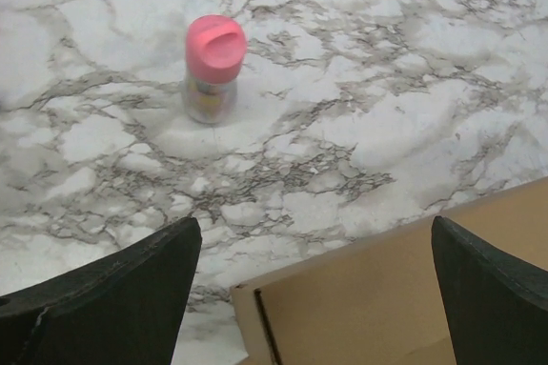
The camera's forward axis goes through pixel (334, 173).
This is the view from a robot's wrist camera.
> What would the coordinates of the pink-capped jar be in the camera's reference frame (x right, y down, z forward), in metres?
(-0.082, -0.093, 0.285)
